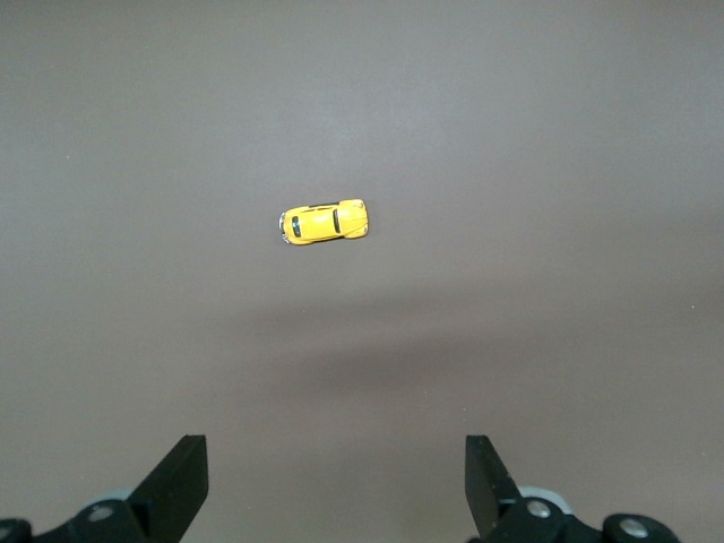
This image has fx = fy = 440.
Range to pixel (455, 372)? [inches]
23.7 in.
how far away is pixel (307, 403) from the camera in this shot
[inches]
23.9 in.
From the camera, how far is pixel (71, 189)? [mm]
554 mm.
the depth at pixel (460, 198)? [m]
0.562 m.
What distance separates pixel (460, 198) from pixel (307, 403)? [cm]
34.6 cm.
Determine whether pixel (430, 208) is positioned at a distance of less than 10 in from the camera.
No.
